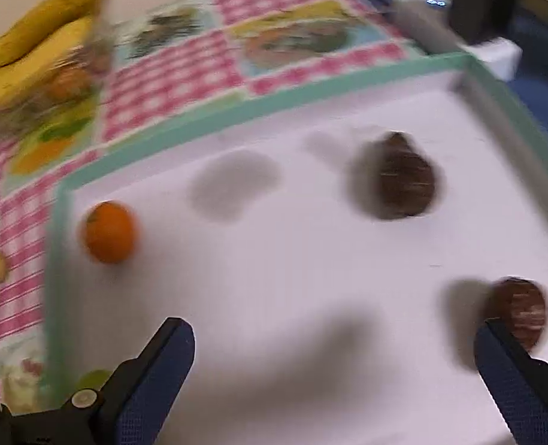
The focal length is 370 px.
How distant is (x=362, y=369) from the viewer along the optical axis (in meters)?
0.151

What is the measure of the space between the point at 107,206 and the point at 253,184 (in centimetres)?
8.5

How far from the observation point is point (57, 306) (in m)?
0.178

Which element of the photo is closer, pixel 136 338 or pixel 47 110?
pixel 136 338

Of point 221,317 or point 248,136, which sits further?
point 248,136

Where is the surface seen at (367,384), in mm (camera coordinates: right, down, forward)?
(39, 72, 148)

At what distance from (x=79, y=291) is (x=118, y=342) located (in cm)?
4.4

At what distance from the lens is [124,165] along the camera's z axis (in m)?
0.219

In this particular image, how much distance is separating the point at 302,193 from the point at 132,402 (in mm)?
148

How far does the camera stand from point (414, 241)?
175 millimetres

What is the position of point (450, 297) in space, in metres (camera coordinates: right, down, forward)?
(0.083, 0.036, 0.157)

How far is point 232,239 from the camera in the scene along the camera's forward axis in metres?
0.196

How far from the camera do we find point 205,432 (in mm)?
151

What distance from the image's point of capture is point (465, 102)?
0.696 feet

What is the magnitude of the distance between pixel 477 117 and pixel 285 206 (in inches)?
5.42

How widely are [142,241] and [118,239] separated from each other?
23 mm

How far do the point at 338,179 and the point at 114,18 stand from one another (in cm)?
38.3

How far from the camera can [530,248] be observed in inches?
6.24

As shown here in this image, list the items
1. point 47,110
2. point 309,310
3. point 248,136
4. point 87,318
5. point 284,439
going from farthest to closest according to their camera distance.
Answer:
point 47,110
point 248,136
point 87,318
point 309,310
point 284,439

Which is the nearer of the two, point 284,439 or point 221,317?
point 284,439

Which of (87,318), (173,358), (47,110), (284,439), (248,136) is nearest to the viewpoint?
(173,358)

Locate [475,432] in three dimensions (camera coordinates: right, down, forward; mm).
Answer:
(85, 95, 125)

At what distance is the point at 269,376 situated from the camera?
0.520 ft
